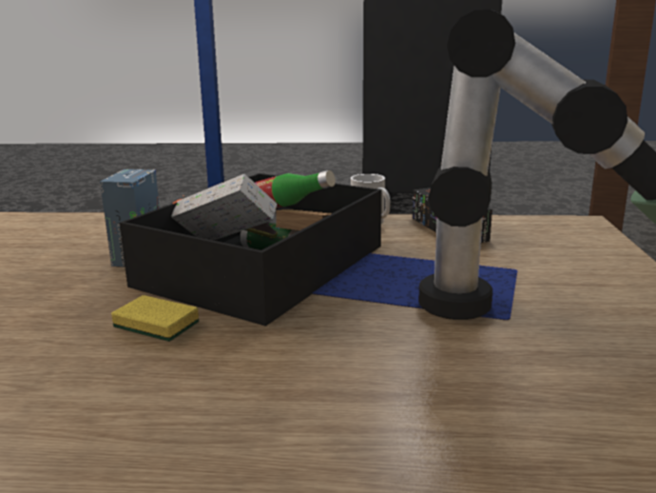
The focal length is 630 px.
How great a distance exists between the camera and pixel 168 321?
0.921m

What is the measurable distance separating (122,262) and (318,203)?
0.411 metres

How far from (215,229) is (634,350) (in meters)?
0.713

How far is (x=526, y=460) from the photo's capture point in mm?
669

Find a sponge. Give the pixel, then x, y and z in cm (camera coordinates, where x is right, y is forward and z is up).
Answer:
[155, 318], at (-25.7, 93.0, -10.7)

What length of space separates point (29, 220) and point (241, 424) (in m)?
1.001

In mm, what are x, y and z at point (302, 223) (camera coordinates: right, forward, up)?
(-46, 1143, 43)

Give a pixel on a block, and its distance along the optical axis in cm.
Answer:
[297, 219], 115.0 cm

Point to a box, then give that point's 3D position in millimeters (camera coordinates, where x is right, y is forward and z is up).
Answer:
(224, 208), at (-182, 1104, 66)

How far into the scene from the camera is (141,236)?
1.040 m

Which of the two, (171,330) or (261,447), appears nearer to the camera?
(261,447)

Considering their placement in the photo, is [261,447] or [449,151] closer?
[261,447]

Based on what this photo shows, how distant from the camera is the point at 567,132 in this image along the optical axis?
0.821 metres

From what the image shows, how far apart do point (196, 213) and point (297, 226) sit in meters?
0.184

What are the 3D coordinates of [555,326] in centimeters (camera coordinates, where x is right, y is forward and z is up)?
(33.9, 94.8, -11.9)

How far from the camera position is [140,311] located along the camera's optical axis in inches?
37.47

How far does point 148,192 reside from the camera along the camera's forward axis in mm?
1190

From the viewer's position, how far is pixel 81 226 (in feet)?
4.692

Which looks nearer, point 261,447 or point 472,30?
point 261,447

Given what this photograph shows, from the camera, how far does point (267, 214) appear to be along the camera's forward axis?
110.1 cm
